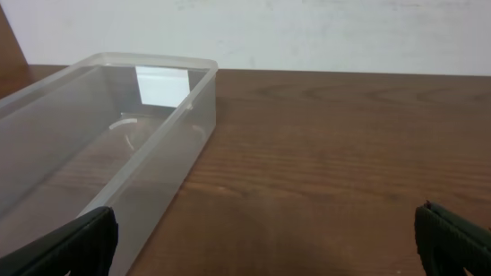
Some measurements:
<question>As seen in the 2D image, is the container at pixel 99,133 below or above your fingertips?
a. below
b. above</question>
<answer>b</answer>
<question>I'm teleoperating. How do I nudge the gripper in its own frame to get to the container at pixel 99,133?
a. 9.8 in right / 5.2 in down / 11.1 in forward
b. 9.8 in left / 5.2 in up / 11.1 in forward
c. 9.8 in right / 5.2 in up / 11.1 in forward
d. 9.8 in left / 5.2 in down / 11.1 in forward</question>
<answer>d</answer>
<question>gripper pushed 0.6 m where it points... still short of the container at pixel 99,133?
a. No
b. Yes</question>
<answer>a</answer>
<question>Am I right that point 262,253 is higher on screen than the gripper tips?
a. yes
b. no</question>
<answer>b</answer>
